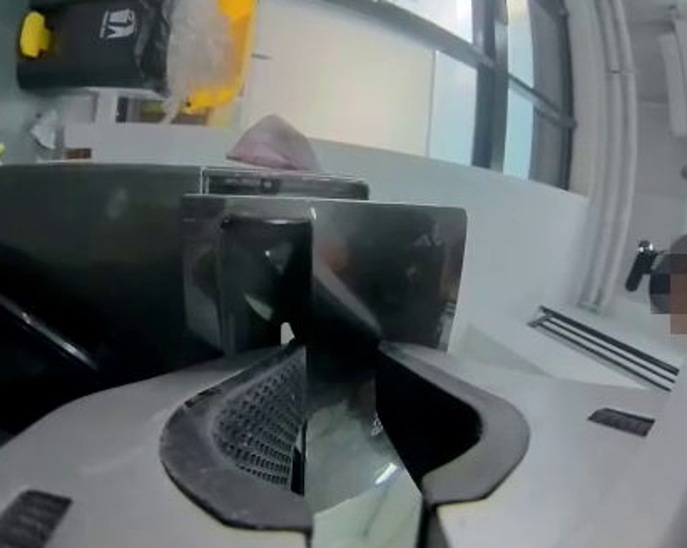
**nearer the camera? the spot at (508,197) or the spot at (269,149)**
The spot at (269,149)

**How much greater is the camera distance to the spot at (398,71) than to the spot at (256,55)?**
0.47 metres

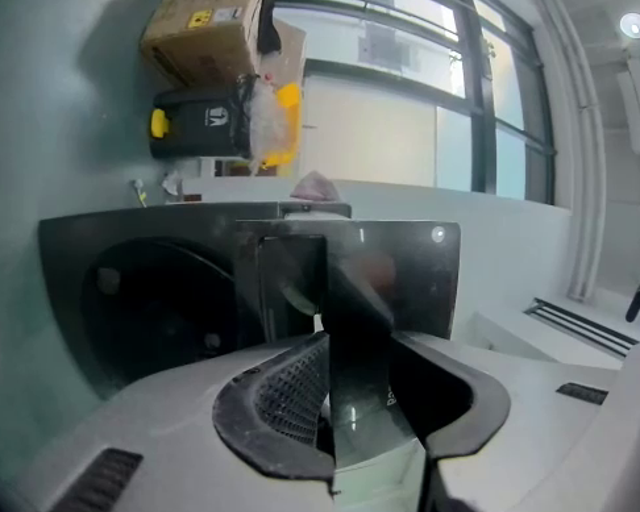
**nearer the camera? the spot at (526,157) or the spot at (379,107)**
The spot at (379,107)

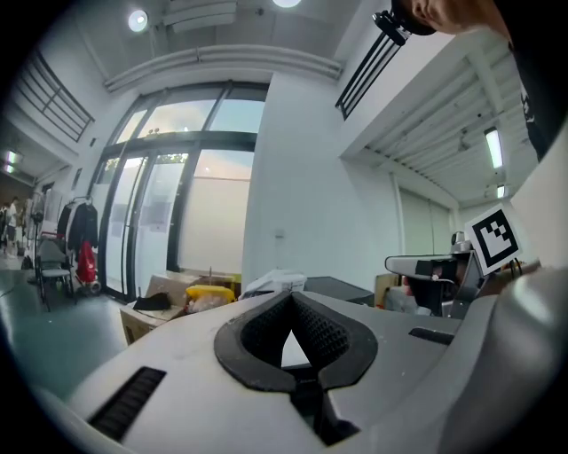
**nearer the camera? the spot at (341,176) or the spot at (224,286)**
The spot at (224,286)

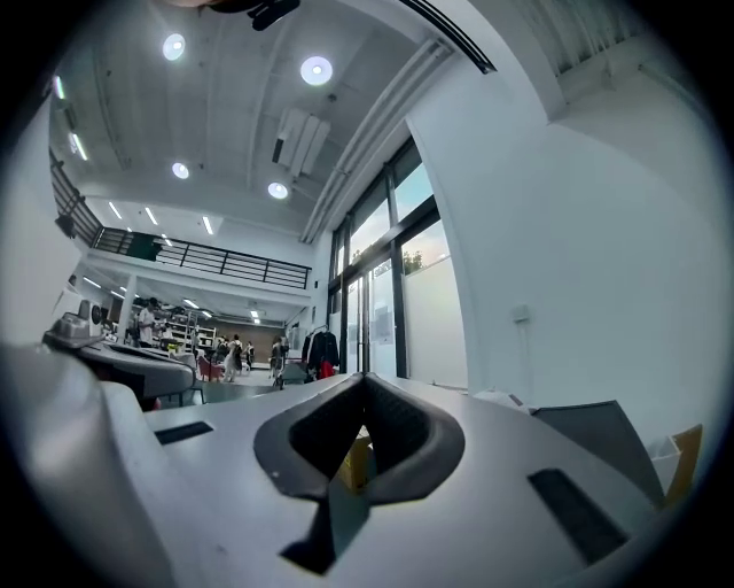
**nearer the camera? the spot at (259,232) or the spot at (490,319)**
The spot at (490,319)

